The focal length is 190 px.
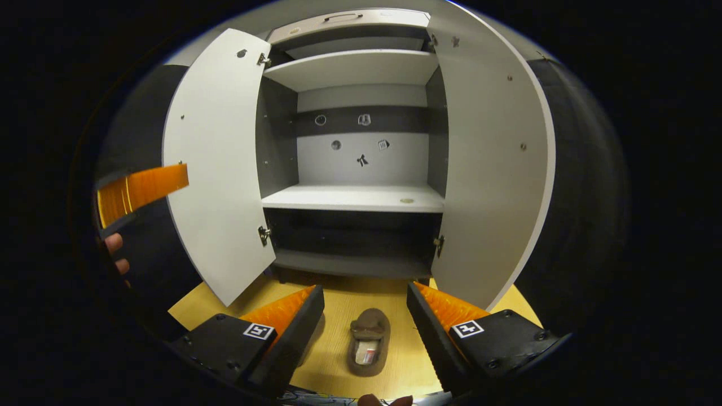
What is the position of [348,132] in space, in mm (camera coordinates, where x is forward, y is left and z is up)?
(632, 54, 326)

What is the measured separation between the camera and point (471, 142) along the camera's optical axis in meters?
0.238

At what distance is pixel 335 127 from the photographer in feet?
2.068

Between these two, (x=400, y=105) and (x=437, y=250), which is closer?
(x=437, y=250)

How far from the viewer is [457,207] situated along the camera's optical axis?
313mm

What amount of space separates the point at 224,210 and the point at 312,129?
502mm

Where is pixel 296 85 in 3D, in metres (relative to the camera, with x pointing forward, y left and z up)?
(0.483, 0.241, 0.504)

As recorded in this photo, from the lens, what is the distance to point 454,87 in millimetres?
240

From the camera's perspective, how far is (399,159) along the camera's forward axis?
645 millimetres

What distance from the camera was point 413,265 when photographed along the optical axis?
48.2 centimetres

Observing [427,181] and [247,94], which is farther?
[427,181]

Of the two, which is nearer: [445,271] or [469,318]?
[469,318]

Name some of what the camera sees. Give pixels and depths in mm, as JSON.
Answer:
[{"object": "dark bottom shelf", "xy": [350, 262], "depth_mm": 505}, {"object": "brown shoe", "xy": [368, 341], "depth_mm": 309}, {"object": "small round disc", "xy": [406, 200], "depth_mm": 430}, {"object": "open shoe cabinet", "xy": [355, 198], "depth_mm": 458}]

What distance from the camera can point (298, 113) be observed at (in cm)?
61.7

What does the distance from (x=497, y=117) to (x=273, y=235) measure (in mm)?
616

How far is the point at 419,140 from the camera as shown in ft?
1.998

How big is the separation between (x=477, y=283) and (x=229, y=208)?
499mm

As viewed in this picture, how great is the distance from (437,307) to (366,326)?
324mm
